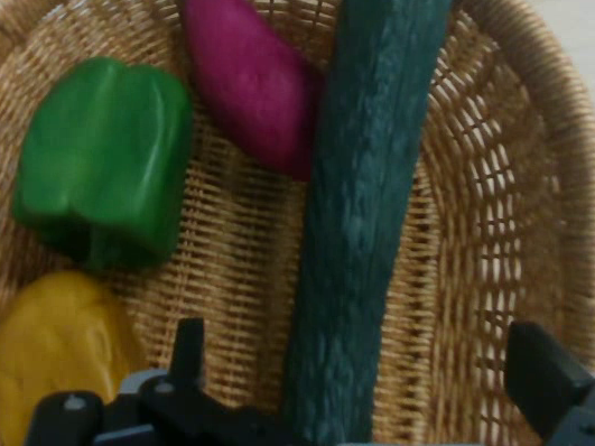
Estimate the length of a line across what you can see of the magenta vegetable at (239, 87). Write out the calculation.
True size ≈ 4.7 cm
Edges: (211, 117), (286, 41)
Size in pixels = √((286 - 211)² + (117 - 41)²) = 107 px
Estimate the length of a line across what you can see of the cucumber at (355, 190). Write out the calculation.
True size ≈ 3.6 cm
Edges: (311, 182), (408, 200)
Size in pixels = √((408 - 311)² + (200 - 182)²) = 99 px
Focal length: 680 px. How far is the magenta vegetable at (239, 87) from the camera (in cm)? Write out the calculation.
Depth = focal length × true size / size in pixels = 680 × 4.7 / 107 = 29.9 cm
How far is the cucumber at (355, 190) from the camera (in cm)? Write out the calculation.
Depth = focal length × true size / size in pixels = 680 × 3.6 / 99 = 24.7 cm
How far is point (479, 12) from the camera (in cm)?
26.8
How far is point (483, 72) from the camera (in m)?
0.277
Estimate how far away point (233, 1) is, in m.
0.303
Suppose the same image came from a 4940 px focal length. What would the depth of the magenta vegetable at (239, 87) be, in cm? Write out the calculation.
Depth = focal length × true size / size in pixels = 4940 × 4.7 / 107 = 217.0 cm
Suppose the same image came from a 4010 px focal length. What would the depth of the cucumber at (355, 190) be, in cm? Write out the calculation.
Depth = focal length × true size / size in pixels = 4010 × 3.6 / 99 = 145.8 cm
